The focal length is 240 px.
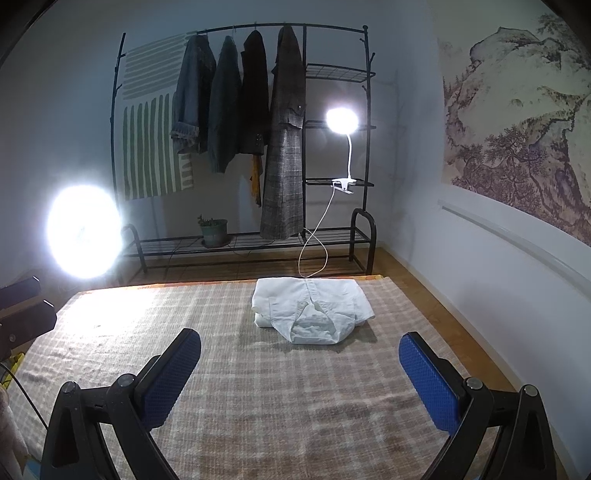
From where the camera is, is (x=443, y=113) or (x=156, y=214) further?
(x=156, y=214)

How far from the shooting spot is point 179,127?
0.83 metres

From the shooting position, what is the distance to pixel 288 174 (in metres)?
1.02

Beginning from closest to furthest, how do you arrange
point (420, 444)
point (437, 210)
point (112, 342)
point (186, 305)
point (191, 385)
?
1. point (420, 444)
2. point (191, 385)
3. point (112, 342)
4. point (186, 305)
5. point (437, 210)

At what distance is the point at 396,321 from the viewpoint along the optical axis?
0.54 meters

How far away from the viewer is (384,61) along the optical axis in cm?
134.1

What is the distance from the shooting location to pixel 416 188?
135.6cm

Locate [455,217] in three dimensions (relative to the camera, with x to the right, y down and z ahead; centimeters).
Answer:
(79.0, -12.9, 101.3)

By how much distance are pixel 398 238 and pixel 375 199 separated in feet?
1.10

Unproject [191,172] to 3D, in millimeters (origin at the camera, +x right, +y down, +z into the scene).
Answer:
(-537, -360, 1143)

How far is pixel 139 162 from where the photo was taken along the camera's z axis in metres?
1.04

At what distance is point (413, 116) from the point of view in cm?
125.7

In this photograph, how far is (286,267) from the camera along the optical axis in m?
1.59

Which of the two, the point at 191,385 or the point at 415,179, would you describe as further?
the point at 415,179

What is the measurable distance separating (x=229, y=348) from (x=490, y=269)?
3.358 ft

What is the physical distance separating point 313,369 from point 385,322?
23.8 cm

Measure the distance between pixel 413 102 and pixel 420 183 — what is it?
0.54m
